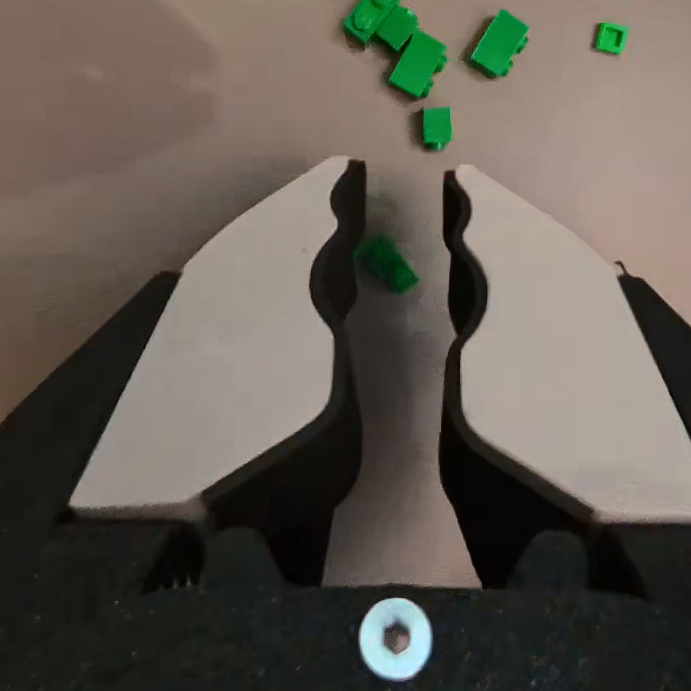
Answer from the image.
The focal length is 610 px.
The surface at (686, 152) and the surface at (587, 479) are 0.139 m apart.
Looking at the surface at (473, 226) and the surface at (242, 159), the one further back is the surface at (242, 159).
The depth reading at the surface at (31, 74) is 0.165 m.
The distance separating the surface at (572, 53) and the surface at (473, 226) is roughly 0.095 m.
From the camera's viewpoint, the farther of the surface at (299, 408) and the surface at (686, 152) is the surface at (686, 152).
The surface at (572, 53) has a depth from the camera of 0.157 m.
